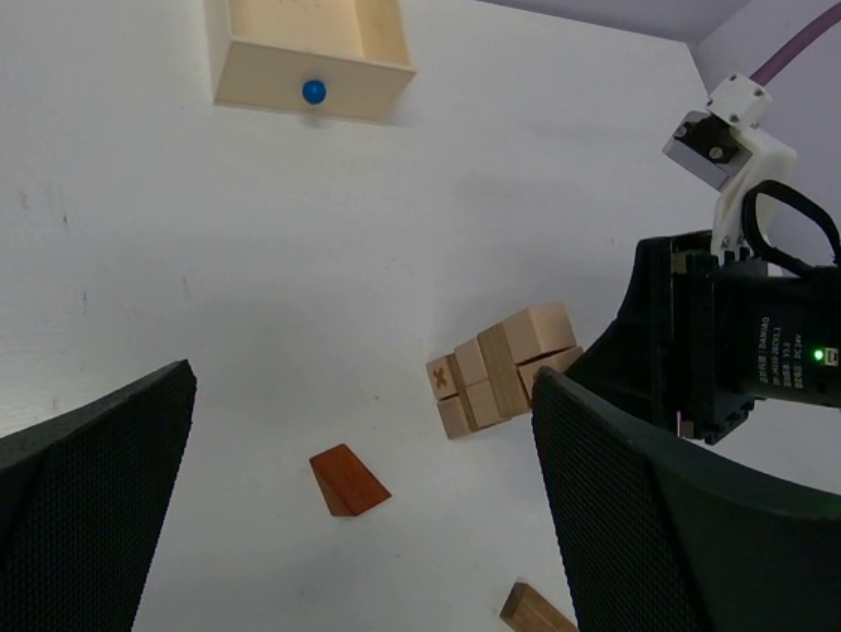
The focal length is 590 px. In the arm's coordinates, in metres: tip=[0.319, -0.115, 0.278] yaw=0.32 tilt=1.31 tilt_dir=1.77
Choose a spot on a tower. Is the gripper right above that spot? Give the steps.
Tower: pixel (502, 375)
Where the gripper would land: (201, 479)
Offset right in the picture ≈ 0.174 m
Offset up in the picture ≈ 0.069 m
Picture right, in the arm's axes = (cos(yaw), sin(yaw)) = (cos(0.32), sin(0.32)) = (0.949, 0.315)
Picture up, in the arm's axes = (-sin(yaw), cos(yaw)) = (-0.315, 0.949)
Move = offset right · picture right + offset up · picture up = 0.174 · (0.949, 0.315) + 0.069 · (-0.315, 0.949) = (0.143, 0.120) m
Goal = tip + move = (0.319, -0.115) + (0.143, 0.120) = (0.462, 0.005) m
Distance to move = √(0.143² + 0.120²) = 0.187 m
Lined up (within 0.02 m)? 0.187 ≥ 0.02, so no
